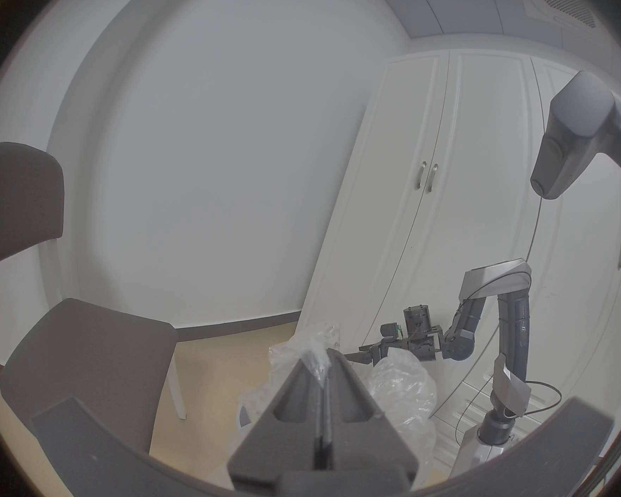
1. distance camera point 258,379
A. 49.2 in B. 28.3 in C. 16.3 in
B.
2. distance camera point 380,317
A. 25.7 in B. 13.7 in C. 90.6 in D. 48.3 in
A.
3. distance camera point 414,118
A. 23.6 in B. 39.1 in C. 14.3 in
A.
